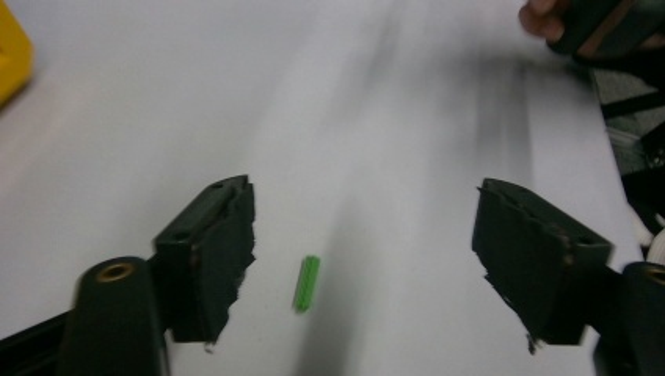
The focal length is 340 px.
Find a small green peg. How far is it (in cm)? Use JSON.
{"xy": [306, 282], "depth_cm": 15.6}
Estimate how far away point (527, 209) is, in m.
0.080
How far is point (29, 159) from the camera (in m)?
0.168
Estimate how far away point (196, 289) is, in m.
0.068
